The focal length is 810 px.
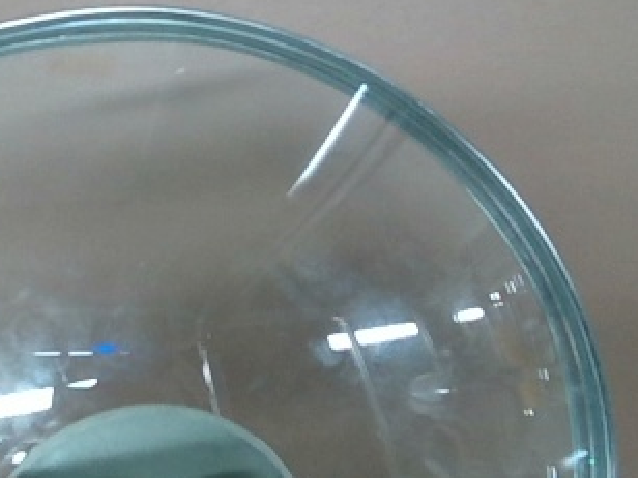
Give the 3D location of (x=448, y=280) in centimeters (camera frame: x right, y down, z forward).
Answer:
(3.2, 1.0, 20.9)

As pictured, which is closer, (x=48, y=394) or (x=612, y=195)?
(x=48, y=394)

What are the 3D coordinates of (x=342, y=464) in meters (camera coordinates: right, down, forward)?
(0.006, 0.063, 0.229)

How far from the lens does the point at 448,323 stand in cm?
20.8

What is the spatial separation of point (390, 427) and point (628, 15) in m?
0.239

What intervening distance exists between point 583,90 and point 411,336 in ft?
0.679

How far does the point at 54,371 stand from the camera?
0.269m

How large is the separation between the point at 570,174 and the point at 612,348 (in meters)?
0.087

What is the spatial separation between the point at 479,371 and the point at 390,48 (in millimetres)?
196

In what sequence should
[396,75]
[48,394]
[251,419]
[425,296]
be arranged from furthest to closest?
[396,75], [48,394], [251,419], [425,296]

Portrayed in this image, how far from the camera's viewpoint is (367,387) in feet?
0.728

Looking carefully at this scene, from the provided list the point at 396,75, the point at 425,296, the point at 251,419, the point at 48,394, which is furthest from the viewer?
the point at 396,75

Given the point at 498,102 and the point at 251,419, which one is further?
the point at 498,102

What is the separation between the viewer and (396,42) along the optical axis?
1.188 ft

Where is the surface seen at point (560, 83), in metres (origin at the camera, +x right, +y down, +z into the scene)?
(0.106, -0.069, 0.373)

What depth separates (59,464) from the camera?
14.9cm

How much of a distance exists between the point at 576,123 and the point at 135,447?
0.936ft

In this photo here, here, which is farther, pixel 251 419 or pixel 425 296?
pixel 251 419

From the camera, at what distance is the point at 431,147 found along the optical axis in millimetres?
196

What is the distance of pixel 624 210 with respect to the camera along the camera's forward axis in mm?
389

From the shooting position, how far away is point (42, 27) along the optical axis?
0.577ft

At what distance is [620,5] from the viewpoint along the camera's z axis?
0.367 meters
